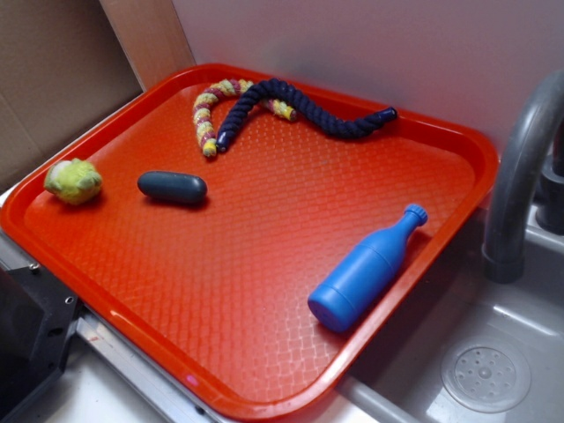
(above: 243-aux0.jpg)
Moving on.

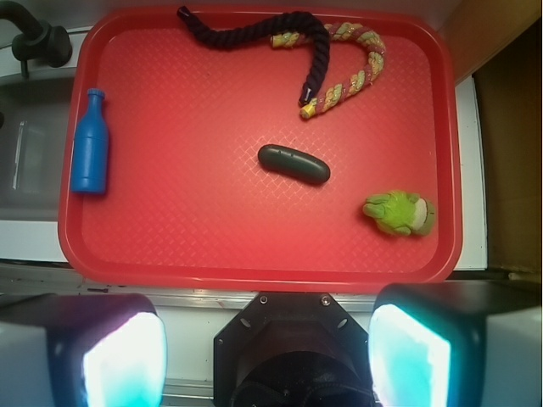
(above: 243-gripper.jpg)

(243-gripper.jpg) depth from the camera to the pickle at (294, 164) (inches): 11.1
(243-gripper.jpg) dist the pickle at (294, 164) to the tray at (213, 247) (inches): 4.7
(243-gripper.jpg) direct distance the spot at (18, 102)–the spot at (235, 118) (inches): 10.9
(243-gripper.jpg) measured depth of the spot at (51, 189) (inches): 12.2
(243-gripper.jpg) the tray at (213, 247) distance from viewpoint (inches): 11.6
